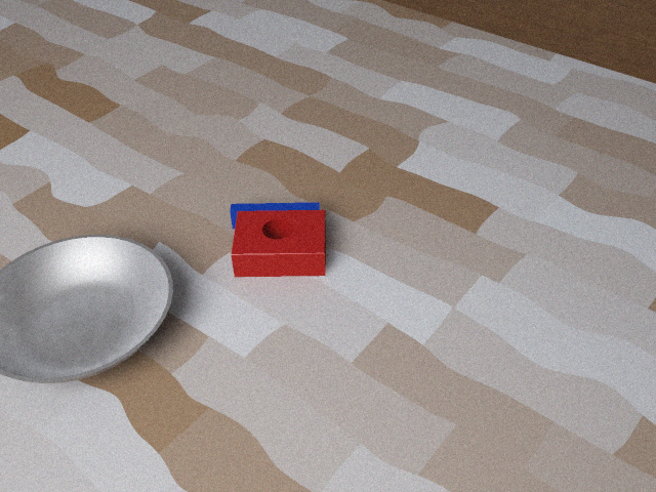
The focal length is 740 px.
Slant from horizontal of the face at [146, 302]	35°
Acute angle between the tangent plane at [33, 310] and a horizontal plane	26°
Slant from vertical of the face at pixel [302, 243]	90°
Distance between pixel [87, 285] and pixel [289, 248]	15.5 centimetres
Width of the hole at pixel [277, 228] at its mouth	2.4 centimetres
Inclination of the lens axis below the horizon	43°
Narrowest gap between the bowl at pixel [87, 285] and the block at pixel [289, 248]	4.8 centimetres
